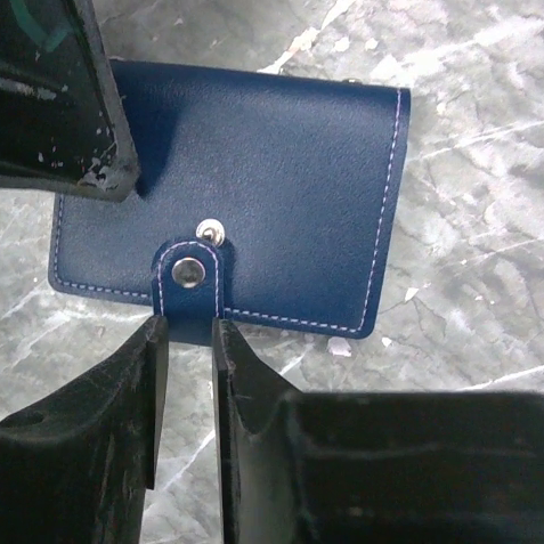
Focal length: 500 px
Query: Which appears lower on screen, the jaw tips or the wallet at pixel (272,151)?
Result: The jaw tips are lower in the image.
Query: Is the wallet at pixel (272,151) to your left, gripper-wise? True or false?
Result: false
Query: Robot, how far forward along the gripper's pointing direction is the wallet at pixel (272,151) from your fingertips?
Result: Roughly 4 centimeters ahead of the tips.
